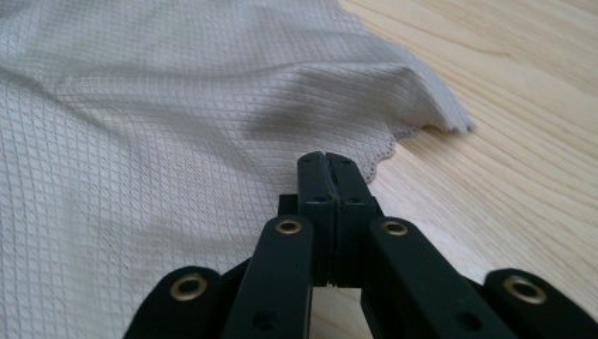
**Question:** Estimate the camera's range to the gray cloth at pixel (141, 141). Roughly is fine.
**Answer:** ~12 centimetres

